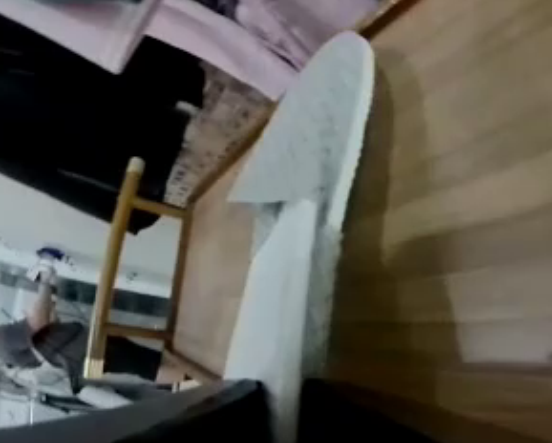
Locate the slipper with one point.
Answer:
[310, 210]

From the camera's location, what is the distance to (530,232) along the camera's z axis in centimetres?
8.5

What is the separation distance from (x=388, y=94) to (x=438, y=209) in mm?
87

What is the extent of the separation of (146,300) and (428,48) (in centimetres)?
240.5

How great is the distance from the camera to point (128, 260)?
181.2 cm

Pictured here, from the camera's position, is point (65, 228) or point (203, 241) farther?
point (65, 228)

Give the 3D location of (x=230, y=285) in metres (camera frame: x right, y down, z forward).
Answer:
(-0.053, 0.073, 0.323)

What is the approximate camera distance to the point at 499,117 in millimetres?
104

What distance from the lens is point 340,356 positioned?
14.8 centimetres

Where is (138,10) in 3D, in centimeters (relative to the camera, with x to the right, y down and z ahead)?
(-13.2, -20.4, 23.1)

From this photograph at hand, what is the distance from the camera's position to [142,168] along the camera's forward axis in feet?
1.709

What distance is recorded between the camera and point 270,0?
0.286 m

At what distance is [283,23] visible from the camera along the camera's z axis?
0.315m

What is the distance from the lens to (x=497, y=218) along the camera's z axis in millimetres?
97

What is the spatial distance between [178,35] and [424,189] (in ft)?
1.310

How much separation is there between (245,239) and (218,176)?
0.540 ft

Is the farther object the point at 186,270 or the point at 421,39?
the point at 186,270

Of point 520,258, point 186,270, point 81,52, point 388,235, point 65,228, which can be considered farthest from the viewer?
point 65,228
